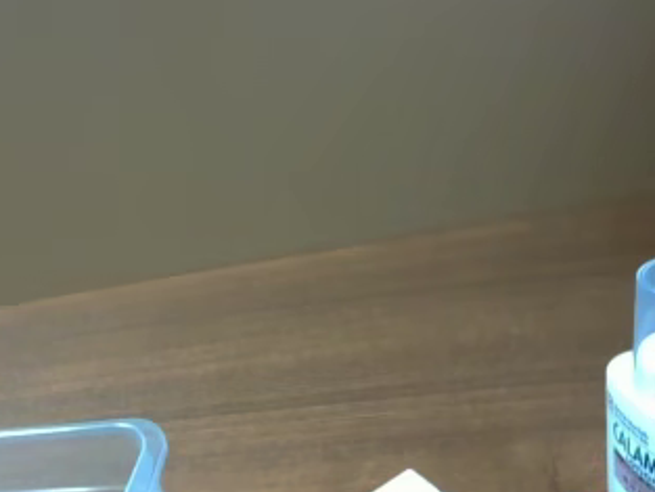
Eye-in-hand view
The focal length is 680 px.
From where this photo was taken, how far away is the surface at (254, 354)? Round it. about 49 cm
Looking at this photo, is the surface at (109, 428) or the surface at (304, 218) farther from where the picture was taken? the surface at (304, 218)
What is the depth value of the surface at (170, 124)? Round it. about 58 cm
